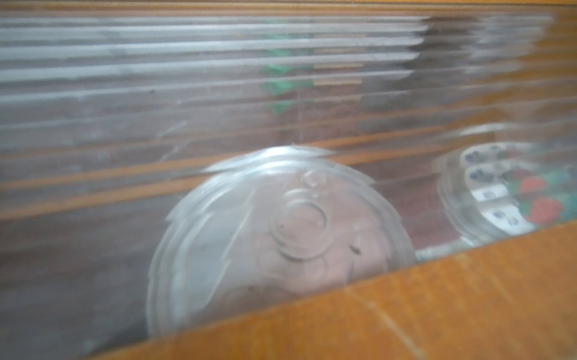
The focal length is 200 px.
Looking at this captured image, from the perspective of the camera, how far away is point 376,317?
0.058 meters

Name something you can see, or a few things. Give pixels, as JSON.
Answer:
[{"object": "tin", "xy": [281, 237]}]

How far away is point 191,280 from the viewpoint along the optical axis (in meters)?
0.075

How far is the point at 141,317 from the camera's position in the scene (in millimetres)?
70

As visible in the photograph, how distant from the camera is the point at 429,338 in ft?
0.202
